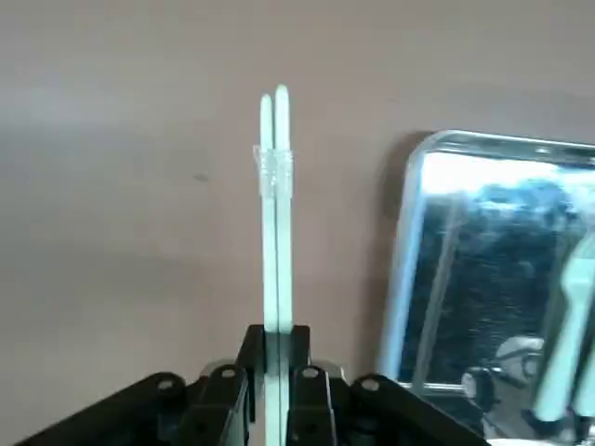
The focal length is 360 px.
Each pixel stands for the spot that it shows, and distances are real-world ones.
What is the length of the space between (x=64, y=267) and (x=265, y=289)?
0.182m

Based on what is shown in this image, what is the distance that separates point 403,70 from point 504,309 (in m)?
0.190

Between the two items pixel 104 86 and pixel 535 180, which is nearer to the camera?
pixel 104 86

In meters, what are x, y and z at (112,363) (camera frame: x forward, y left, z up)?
(0.266, 0.139, -0.101)

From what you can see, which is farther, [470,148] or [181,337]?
[181,337]

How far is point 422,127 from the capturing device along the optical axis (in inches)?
9.75

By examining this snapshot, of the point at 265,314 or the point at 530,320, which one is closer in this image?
the point at 265,314

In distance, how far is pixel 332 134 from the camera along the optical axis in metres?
0.245

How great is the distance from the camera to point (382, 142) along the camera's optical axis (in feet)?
0.813

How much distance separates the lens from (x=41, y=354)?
262mm

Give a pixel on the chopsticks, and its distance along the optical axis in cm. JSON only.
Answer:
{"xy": [274, 213], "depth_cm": 14.7}

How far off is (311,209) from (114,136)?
140 millimetres

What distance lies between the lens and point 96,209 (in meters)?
0.245

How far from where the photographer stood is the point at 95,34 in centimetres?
22.5

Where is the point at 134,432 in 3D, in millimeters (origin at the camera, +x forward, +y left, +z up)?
(92, 42, -53)

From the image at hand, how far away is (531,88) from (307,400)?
0.859 ft

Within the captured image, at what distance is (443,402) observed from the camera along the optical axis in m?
0.276

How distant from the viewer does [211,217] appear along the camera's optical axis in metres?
0.251
